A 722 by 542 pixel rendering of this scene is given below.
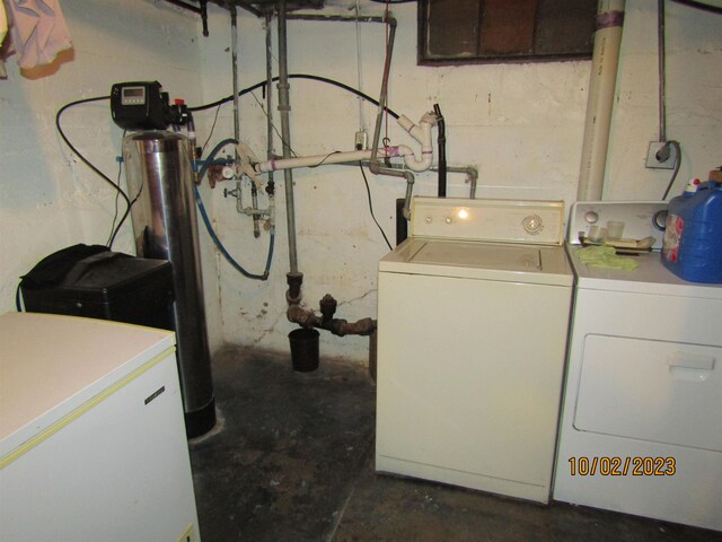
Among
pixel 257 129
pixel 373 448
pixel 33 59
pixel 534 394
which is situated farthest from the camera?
pixel 257 129

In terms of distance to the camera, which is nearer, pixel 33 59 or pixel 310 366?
pixel 33 59

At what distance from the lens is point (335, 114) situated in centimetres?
231

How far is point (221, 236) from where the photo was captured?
2684 millimetres

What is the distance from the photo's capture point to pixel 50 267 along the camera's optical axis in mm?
1493

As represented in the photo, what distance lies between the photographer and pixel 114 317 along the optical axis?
1.40 meters

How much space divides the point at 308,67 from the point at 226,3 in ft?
1.67

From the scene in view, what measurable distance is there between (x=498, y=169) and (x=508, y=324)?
996mm

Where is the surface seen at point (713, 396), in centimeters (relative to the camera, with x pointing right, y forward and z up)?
(112, 137, -40)

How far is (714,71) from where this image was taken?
6.00 feet

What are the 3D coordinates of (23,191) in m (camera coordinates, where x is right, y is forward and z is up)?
(-1.22, 1.55, 0.29)

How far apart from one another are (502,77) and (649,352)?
1383mm

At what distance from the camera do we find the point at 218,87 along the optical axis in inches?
96.6

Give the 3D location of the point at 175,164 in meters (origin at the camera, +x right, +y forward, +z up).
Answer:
(-0.76, 1.76, 0.43)

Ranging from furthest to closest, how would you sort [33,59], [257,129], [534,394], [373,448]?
1. [257,129]
2. [373,448]
3. [534,394]
4. [33,59]

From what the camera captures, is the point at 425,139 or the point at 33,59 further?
the point at 425,139

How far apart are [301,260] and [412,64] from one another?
4.03 ft

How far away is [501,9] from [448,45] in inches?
10.7

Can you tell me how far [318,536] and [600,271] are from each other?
1.34 m

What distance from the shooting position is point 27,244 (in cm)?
158

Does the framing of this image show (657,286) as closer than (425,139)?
Yes

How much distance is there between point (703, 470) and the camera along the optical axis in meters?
1.44

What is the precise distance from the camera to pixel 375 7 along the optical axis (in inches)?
83.5
